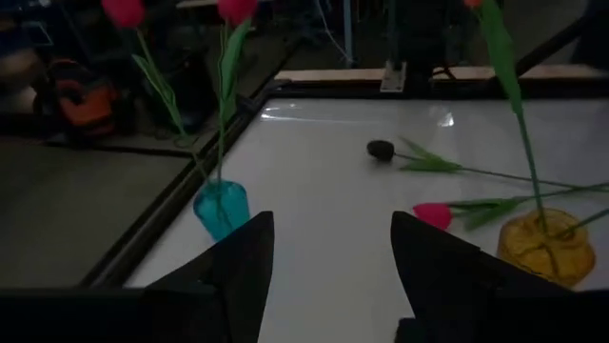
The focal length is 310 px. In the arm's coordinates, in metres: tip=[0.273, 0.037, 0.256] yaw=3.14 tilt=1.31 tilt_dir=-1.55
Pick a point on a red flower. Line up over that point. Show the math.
Red flower: pixel (434, 213)
Going straight down, the gripper lands: below the picture
Error right in the picture ≈ 0.135 m
Error up in the picture ≈ 0.221 m
Picture right, in the arm's axes = (cos(yaw), sin(yaw)) = (cos(3.14), sin(3.14)) = (-1.000, 0.002)
Picture up, in the arm's axes = (-sin(yaw), cos(yaw)) = (-0.002, -1.000)
Move = error right × picture right + error up × picture up = 0.135 × (-1.000, 0.002) + 0.221 × (-0.002, -1.000) = (-0.135, -0.221) m
Target = tip + move = (0.273, 0.037) + (-0.135, -0.221) = (0.138, -0.184) m
Length of the move = √((-0.135)² + (-0.221)²) = 0.259 m
Lined up before moving (within 0.02 m)? 0.259 ≥ 0.02, so no
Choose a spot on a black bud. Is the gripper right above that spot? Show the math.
Black bud: pixel (382, 151)
Going straight down, the gripper lands: below the picture
Error right in the picture ≈ 0.095 m
Error up in the picture ≈ 0.371 m
Picture right, in the arm's axes = (cos(yaw), sin(yaw)) = (cos(3.14), sin(3.14)) = (-1.000, 0.002)
Picture up, in the arm's axes = (-sin(yaw), cos(yaw)) = (-0.002, -1.000)
Move = error right × picture right + error up × picture up = 0.095 × (-1.000, 0.002) + 0.371 × (-0.002, -1.000) = (-0.096, -0.371) m
Target = tip + move = (0.273, 0.037) + (-0.096, -0.371) = (0.177, -0.334) m
Length of the move = √((-0.096)² + (-0.371)²) = 0.383 m
Lined up (within 0.02 m)? 0.383 ≥ 0.02, so no
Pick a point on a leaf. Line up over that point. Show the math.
Leaf: pixel (238, 37)
Going straight down, the gripper lands: below the picture
Error right in the picture ≈ -0.079 m
Error up in the picture ≈ 0.261 m
Picture right, in the arm's axes = (cos(yaw), sin(yaw)) = (cos(3.14), sin(3.14)) = (-1.000, 0.002)
Picture up, in the arm's axes = (-sin(yaw), cos(yaw)) = (-0.002, -1.000)
Move = error right × picture right + error up × picture up = -0.079 × (-1.000, 0.002) + 0.261 × (-0.002, -1.000) = (0.078, -0.261) m
Target = tip + move = (0.273, 0.037) + (0.078, -0.261) = (0.351, -0.224) m
Length of the move = √(0.078² + (-0.261)²) = 0.272 m
Lined up before moving (within 0.02 m)? 0.272 ≥ 0.02, so no
